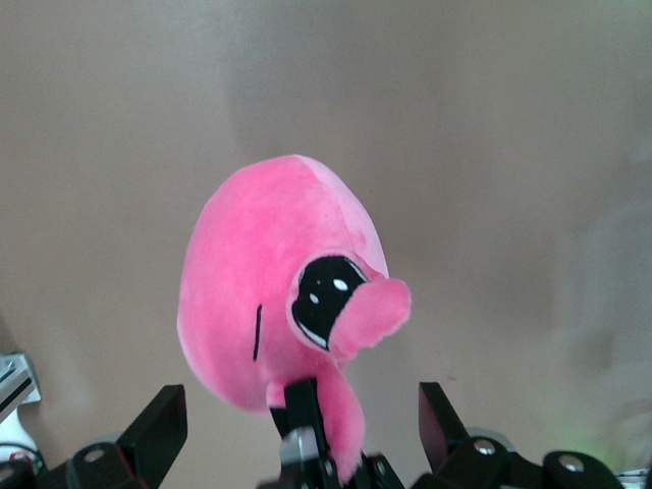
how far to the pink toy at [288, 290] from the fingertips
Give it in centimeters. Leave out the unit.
4.2

